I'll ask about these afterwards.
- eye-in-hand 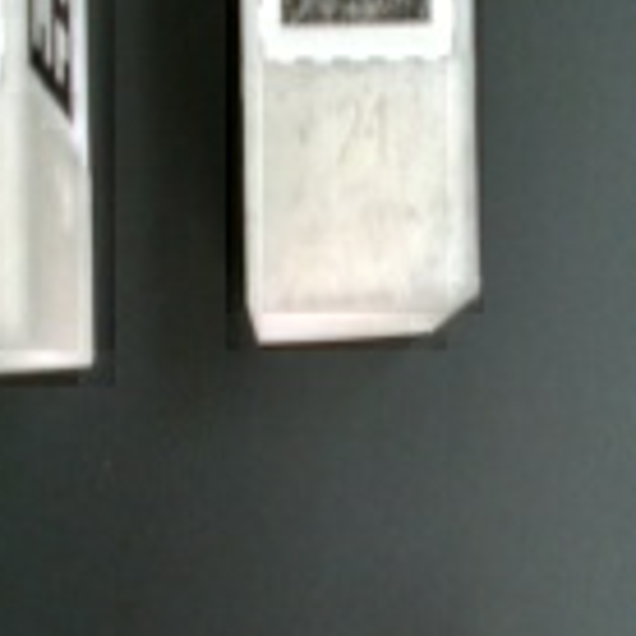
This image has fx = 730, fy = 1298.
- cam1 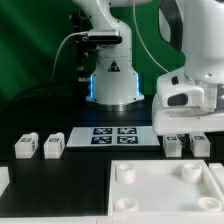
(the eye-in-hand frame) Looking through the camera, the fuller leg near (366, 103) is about 0.095 meters away.
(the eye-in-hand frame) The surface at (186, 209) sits 0.123 meters from the camera.
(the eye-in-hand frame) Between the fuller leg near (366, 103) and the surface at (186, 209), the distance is 0.041 meters.
